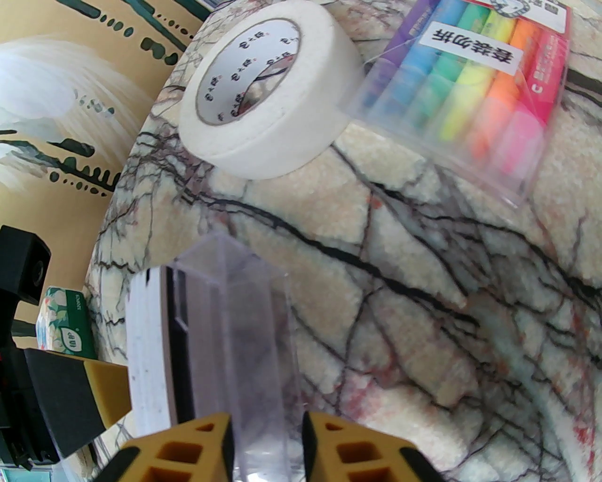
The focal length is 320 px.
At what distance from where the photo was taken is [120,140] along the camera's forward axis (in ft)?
1.245

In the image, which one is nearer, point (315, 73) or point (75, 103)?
point (315, 73)

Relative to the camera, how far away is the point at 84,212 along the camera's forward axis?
0.382 meters

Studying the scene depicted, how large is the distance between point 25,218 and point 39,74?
0.628 feet

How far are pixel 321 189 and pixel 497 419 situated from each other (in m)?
0.133

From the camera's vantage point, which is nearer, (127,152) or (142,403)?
(142,403)

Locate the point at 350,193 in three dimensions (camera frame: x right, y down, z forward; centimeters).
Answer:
(3.6, -2.3, 14.3)

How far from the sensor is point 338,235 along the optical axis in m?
0.142

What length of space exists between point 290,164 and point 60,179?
13.51 inches

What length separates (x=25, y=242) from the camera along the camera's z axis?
0.495 feet

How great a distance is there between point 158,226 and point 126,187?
10.2cm

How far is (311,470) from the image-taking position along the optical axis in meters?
0.065

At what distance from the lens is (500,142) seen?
0.092m

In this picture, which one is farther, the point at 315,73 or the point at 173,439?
the point at 315,73

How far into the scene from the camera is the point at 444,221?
0.112m

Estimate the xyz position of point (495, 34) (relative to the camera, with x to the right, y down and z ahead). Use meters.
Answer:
(0.102, -0.096, 0.088)

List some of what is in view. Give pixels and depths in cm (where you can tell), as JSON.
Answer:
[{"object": "rainbow marker packet", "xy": [465, 93], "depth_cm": 10.0}, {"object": "case", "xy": [244, 319]}]

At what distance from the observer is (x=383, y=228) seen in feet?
0.422
